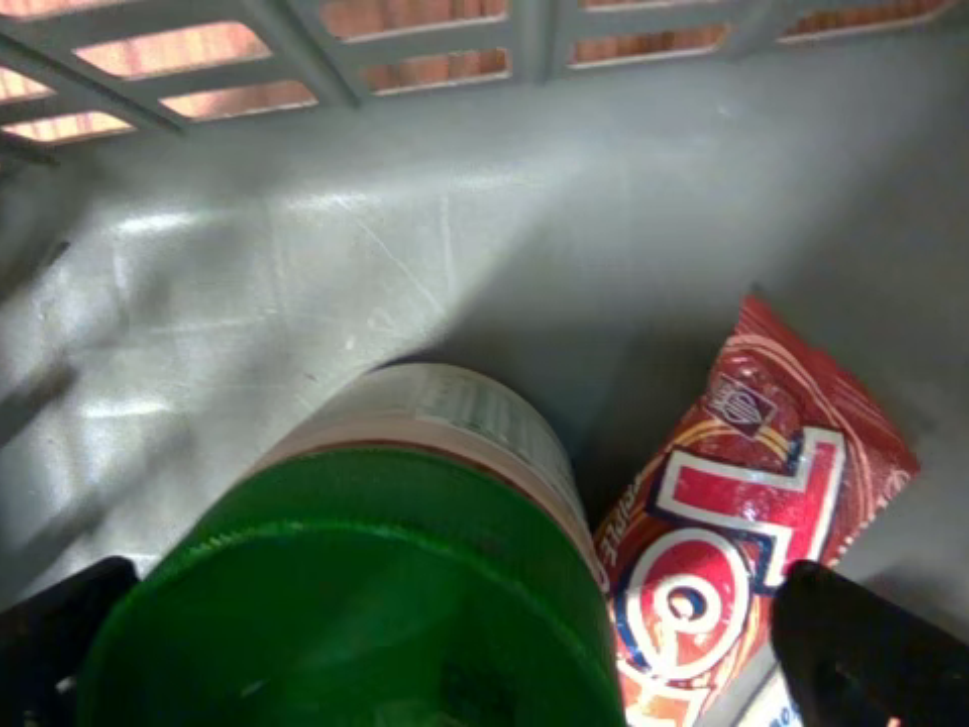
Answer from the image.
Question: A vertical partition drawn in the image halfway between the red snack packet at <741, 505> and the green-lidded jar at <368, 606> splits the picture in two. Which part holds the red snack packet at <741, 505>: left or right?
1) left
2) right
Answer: 2

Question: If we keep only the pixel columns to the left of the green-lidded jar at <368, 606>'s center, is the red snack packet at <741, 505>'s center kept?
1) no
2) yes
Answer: 1

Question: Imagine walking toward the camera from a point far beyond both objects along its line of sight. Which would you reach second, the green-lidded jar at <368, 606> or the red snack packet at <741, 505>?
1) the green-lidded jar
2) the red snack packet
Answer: 1

